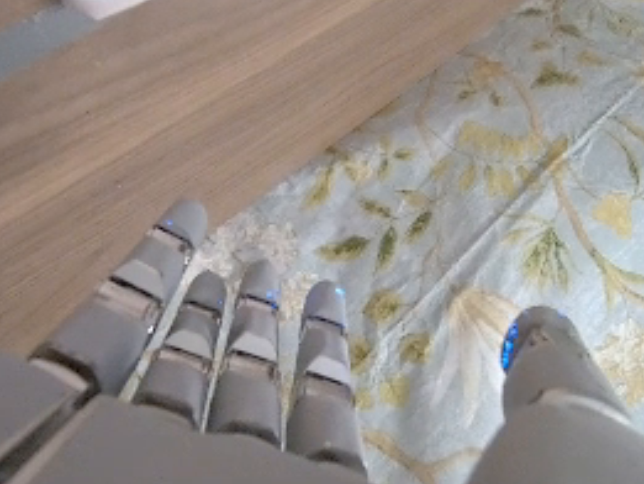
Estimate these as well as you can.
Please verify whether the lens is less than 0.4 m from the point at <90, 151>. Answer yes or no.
Yes

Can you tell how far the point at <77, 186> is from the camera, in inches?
About 11.6 in

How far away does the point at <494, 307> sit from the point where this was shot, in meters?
About 0.478 m

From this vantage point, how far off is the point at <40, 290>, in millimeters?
About 337 mm

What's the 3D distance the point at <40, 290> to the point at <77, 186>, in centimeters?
About 8.3 cm

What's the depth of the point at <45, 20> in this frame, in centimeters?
About 21.3 cm

